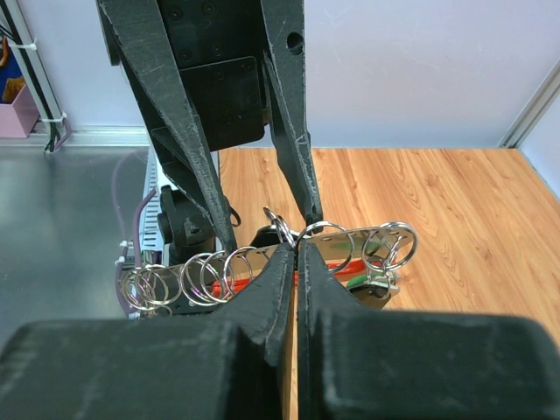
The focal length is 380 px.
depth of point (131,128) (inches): 30
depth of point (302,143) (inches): 6
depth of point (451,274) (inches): 24
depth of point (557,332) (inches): 23
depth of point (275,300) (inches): 3
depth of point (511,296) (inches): 24
